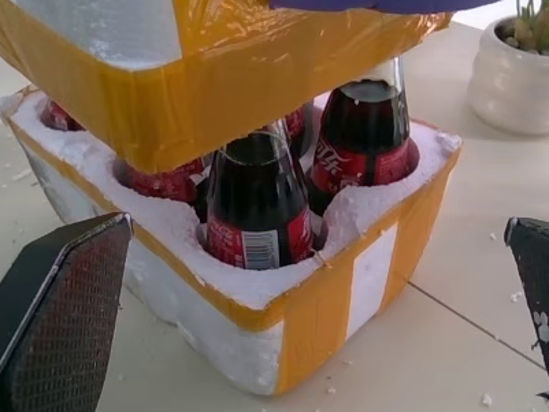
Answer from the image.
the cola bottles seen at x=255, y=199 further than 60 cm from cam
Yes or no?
no
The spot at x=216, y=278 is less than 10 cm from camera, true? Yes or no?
no
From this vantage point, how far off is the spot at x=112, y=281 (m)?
approx. 0.090 m
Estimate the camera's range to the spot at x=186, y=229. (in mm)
approx. 274 mm
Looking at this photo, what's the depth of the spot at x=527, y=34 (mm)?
approx. 484 mm
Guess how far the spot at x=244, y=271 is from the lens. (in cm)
approx. 25.0 cm
